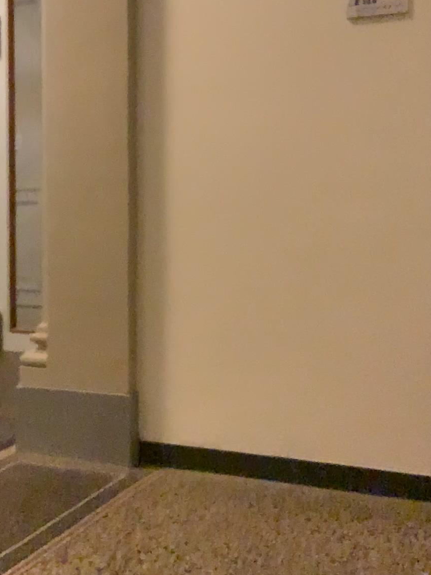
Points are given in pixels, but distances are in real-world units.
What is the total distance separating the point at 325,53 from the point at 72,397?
1.68 metres

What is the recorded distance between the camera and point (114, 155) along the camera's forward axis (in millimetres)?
3186

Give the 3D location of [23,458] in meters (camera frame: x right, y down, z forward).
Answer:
(-0.77, 0.68, 3.27)

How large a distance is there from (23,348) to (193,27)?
1847mm

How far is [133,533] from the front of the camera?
255 cm

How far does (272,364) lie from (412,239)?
694mm

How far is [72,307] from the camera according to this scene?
10.9 ft

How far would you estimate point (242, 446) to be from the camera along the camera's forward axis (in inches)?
125

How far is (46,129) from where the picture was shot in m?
3.29

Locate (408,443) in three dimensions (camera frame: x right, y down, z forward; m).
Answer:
(0.68, 0.55, 2.99)

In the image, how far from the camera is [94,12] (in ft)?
10.4

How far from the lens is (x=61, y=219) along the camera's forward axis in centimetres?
331

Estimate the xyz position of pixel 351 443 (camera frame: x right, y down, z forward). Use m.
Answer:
(0.49, 0.56, 3.05)

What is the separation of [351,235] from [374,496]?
3.02 ft

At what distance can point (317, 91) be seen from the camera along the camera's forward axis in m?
2.98

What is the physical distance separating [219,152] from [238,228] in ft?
0.99

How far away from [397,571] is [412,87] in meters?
1.59

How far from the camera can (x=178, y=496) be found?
2908mm
